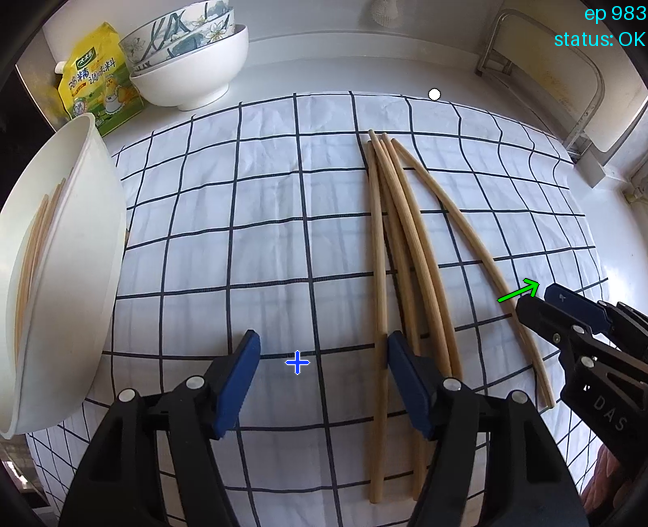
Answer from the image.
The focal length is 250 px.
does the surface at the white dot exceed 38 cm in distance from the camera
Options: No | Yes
No
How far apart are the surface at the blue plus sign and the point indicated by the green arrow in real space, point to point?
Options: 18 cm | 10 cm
18 cm
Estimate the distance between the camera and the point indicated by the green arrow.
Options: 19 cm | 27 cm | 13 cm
13 cm
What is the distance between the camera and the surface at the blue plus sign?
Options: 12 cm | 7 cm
12 cm
